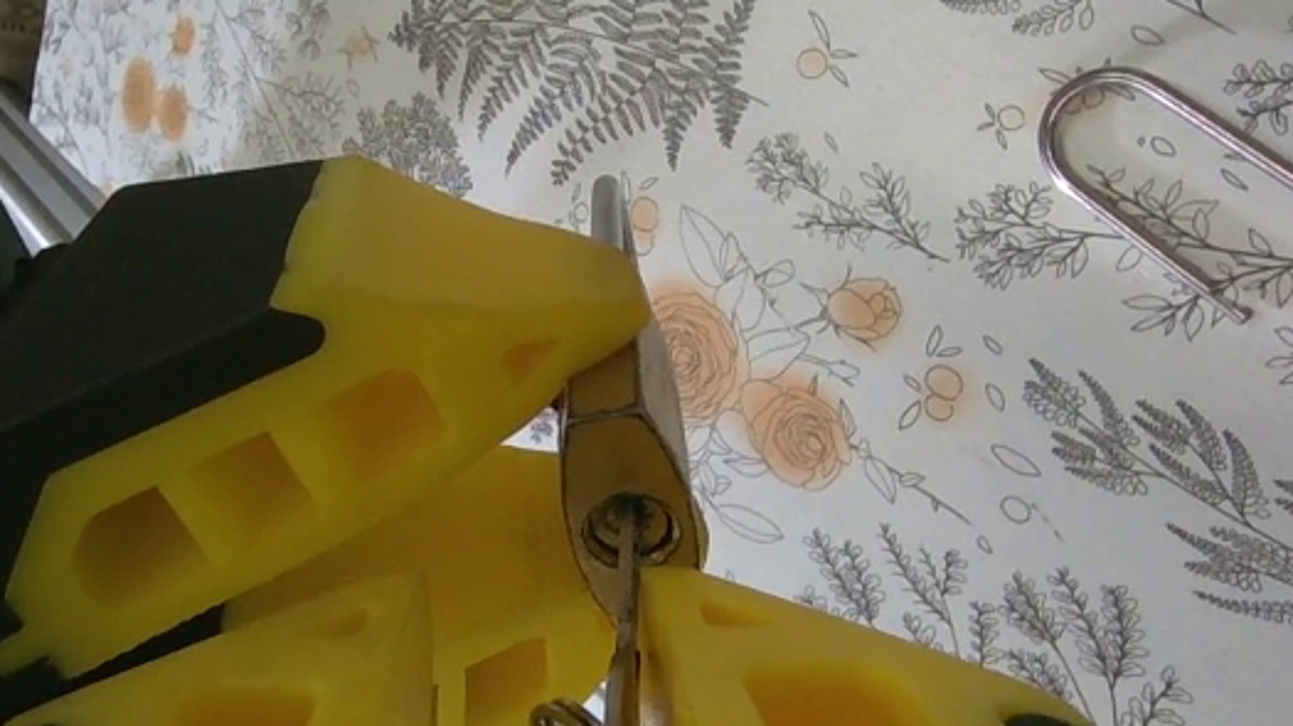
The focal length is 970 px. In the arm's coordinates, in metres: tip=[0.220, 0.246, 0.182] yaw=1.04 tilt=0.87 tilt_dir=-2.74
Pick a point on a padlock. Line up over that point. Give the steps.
Padlock: pixel (624, 422)
Going straight down, the gripper lands at: (1042, 413)
Gap right in the picture ≈ 0.009 m, ignoring height (the point only appears left of the landing spot because of the viewpoint)
Gap up in the picture ≈ 0.018 m
Picture right, in the arm's axes = (cos(yaw), sin(yaw)) = (cos(1.04), sin(1.04)) = (0.506, 0.862)
Picture up, in the arm's axes = (-sin(yaw), cos(yaw)) = (-0.862, 0.506)
Move = gap right * picture right + gap up * picture up = 0.009 * (0.506, 0.862) + 0.018 * (-0.862, 0.506) = (-0.011, 0.017) m
New position = tip + move = (0.220, 0.246) + (-0.011, 0.017) = (0.209, 0.263) m
Distance to move = sqrt((-0.011)^2 + 0.017^2) = 0.02025 m
Already lined up (within 0.02 m)? 0.02025 >= 0.02, so no
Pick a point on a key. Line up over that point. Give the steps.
Key: pixel (626, 687)
Going straight down, the gripper lands at: (1042, 413)
Gap right in the picture ≈ 0.009 m, ignoring height (the point only appears left of the landing spot because of the viewpoint)
Gap up in the picture ≈ -0.007 m
Picture right, in the arm's axes = (cos(yaw), sin(yaw)) = (cos(1.04), sin(1.04)) = (0.506, 0.862)
Picture up, in the arm's axes = (-sin(yaw), cos(yaw)) = (-0.862, 0.506)
Move = gap right * picture right + gap up * picture up = 0.009 * (0.506, 0.862) + (-0.007) * (-0.862, 0.506) = (0.011, 0.004) m
New position = tip + move = (0.220, 0.246) + (0.011, 0.004) = (0.231, 0.250) m
Distance to move = sqrt(0.011^2 + 0.004^2) = 0.012 m
Already lined up (within 0.02 m)? 0.012 < 0.02, so yes
